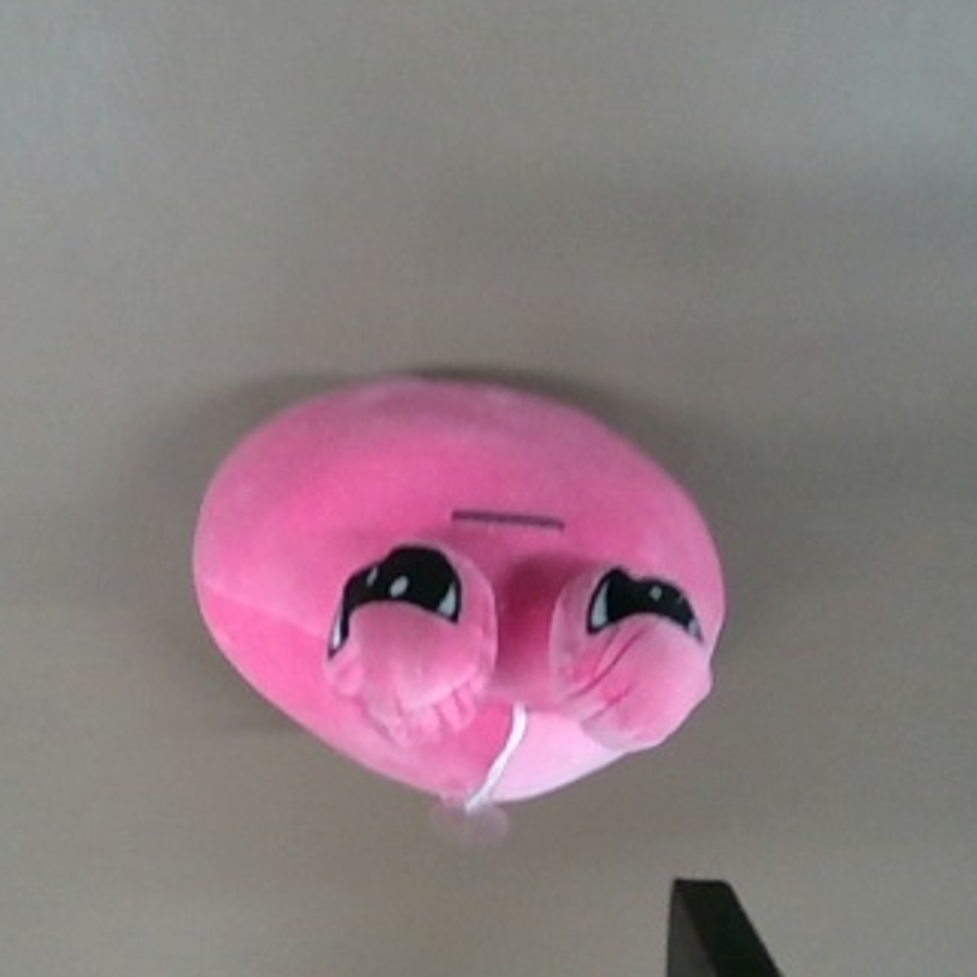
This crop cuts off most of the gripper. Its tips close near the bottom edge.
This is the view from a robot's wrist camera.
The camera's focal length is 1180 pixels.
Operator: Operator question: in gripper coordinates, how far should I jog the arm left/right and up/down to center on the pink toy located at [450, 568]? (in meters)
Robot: right: 0.026; up: 0.029
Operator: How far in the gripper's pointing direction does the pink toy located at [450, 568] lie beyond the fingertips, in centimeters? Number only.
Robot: 17.2
